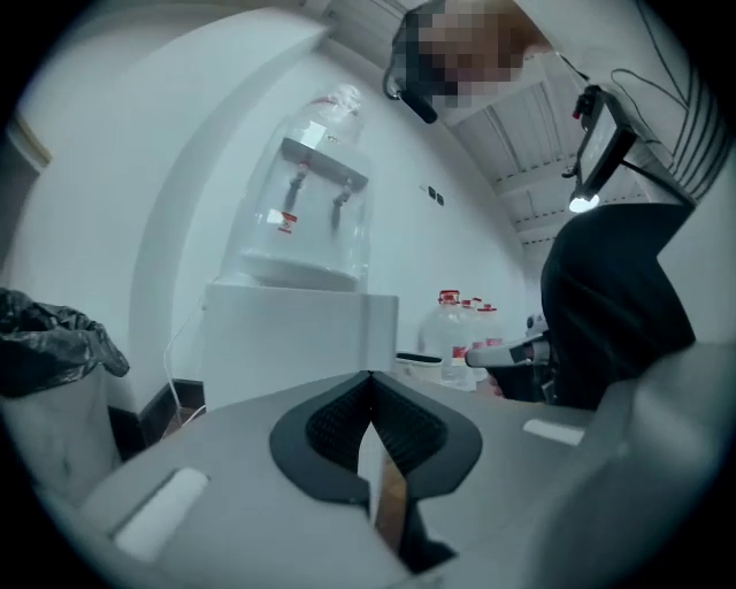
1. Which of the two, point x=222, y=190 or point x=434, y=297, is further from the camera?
point x=434, y=297
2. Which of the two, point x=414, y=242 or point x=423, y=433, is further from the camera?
point x=414, y=242
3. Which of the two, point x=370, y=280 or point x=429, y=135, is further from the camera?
point x=429, y=135
